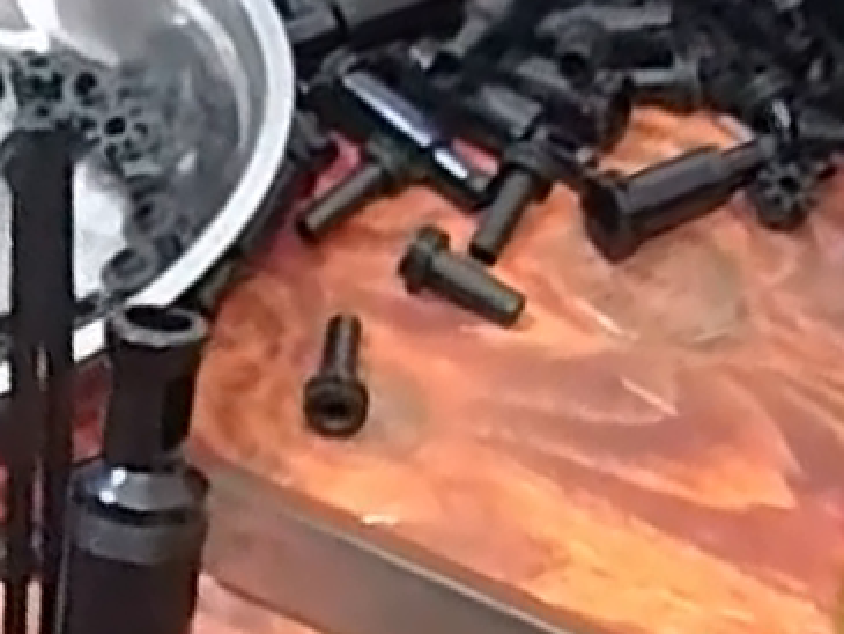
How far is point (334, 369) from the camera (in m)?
0.497
